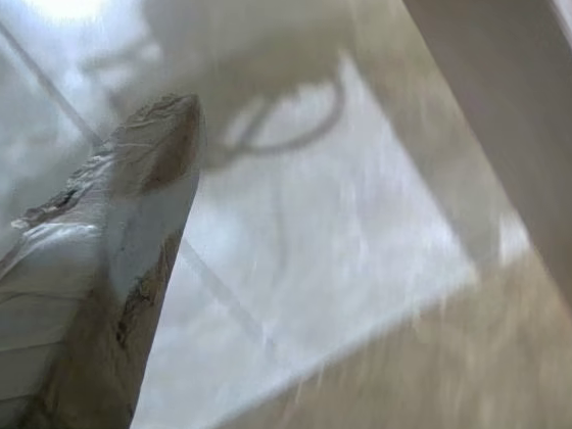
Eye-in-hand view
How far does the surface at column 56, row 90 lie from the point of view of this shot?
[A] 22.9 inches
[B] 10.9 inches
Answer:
A
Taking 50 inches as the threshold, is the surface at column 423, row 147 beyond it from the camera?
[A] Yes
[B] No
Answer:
B
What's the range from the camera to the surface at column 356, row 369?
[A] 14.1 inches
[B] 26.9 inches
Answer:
B
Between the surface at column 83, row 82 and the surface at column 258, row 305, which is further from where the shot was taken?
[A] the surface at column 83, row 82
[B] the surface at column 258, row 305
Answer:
B
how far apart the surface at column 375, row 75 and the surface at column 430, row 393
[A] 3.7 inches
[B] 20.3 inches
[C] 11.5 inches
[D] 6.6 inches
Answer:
C
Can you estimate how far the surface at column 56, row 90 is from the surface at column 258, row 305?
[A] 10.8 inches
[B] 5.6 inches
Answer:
A
